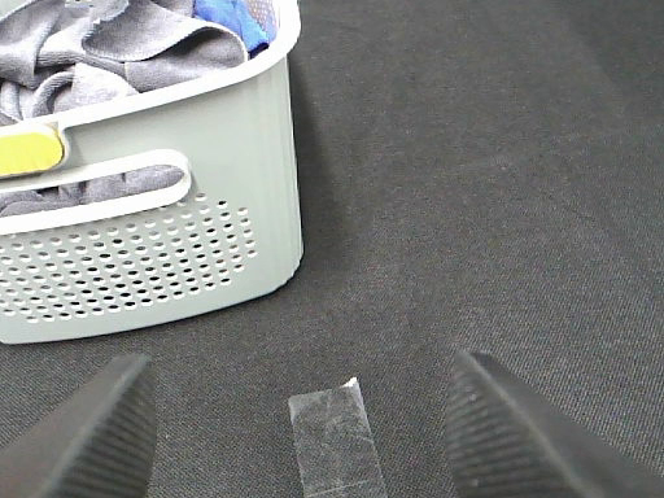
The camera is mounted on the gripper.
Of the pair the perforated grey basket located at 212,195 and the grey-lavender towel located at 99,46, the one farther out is the grey-lavender towel.
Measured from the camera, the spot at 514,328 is 413 mm away.
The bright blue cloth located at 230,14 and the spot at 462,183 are 231 mm apart.
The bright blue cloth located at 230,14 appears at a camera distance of 515 mm.
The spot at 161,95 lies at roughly 284 mm from the camera.
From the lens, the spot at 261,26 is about 525 mm away.
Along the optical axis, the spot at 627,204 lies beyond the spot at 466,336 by 63 mm.
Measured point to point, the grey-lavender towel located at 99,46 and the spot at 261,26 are 138 mm apart.
